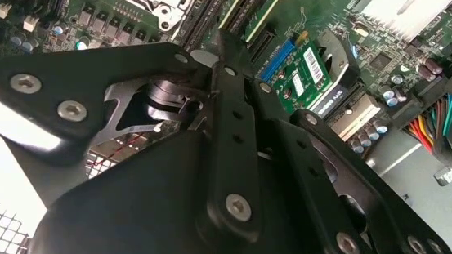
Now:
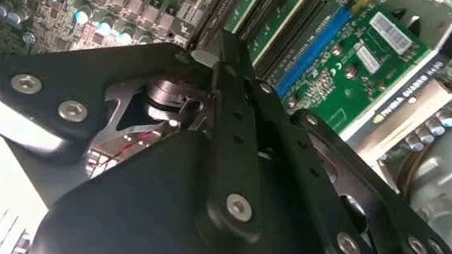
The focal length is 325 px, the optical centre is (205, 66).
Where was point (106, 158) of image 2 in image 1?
[101, 159]
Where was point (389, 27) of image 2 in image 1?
[313, 61]
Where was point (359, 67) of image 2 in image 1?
[292, 90]
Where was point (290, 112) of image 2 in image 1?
hidden
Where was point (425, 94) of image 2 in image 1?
[359, 107]
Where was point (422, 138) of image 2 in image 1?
[362, 142]
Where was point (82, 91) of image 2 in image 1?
on the gripper
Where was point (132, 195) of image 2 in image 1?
on the gripper
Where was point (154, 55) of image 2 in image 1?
on the gripper
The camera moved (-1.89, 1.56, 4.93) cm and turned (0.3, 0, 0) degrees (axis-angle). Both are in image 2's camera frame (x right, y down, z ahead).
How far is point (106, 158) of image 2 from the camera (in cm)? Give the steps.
Same point in image 1: (101, 159)
Lens distortion: small
Corrected for the turn = (101, 159) rotated by (-0.3, 0, 0) degrees = (101, 161)
Parallax in x = 101 - 106 = -5 px, too small to triangulate
Estimated depth: about 21.5 cm
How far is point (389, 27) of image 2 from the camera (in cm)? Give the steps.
Same point in image 1: (313, 61)
Lens distortion: small
Corrected for the turn = (313, 61) rotated by (-0.3, 0, 0) degrees = (313, 63)
Parallax in x = 313 - 389 = -76 px
Pixels from centre = 313 - 205 = 108 px
Depth = (focal length * move right - pixels from centre * move ahead) / parallax = (325 * (-1.89) - 108 * 4.93) / (-76) = (-614.25 - 532.44) / (-76) = -1146.69 / (-76) = 15.1 cm
